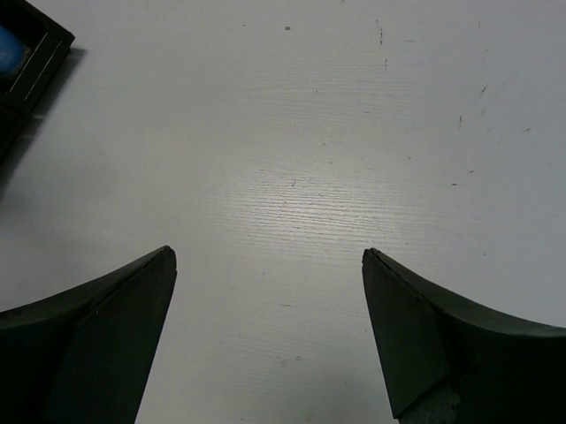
If I'm looking through this camera, how far away is the surface at x=111, y=184? Use centimetres.
Approximately 41.4 cm
If I'm looking through this camera, how far away is the surface at x=236, y=57? Use centimetres.
Approximately 42.0 cm
If I'm looking through this camera, how far away is the surface at x=195, y=339? Use centimetres.
Approximately 36.2 cm
